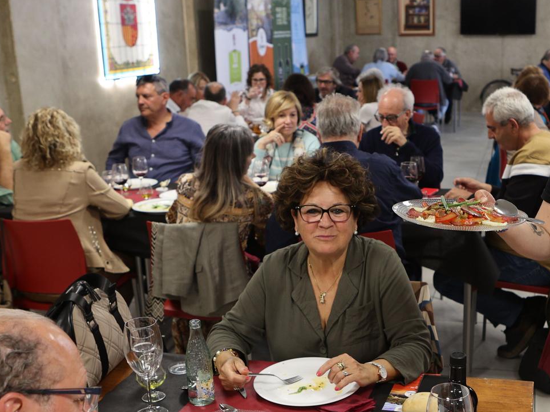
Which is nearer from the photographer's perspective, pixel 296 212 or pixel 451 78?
pixel 296 212

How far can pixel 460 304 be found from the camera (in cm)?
494

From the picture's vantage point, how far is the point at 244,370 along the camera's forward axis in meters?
2.03

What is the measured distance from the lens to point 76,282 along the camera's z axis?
243cm

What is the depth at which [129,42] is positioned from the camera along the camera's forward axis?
811 centimetres

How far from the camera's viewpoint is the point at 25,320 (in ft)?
3.98

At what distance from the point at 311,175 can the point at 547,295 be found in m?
1.98

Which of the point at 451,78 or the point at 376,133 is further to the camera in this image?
the point at 451,78

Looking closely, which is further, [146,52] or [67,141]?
[146,52]

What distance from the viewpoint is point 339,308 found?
229 centimetres

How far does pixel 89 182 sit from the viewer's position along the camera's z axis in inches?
162

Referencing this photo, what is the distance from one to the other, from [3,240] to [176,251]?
933 mm

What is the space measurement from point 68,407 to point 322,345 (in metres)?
1.18

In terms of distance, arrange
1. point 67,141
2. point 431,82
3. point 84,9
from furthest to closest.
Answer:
point 431,82 → point 84,9 → point 67,141

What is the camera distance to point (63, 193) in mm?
4080

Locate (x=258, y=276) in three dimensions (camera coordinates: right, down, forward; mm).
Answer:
(-48, 221, 2415)

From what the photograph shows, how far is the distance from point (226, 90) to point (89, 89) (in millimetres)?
2813

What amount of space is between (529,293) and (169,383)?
2811 millimetres

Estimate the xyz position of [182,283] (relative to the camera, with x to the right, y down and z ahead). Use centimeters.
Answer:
(-41, 35, 353)

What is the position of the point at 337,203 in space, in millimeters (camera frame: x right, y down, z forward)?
(190, -8, 2311)

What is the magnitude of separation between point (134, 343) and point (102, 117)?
5931mm

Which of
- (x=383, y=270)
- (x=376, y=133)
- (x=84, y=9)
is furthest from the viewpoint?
(x=84, y=9)

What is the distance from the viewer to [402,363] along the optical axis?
2.03 metres
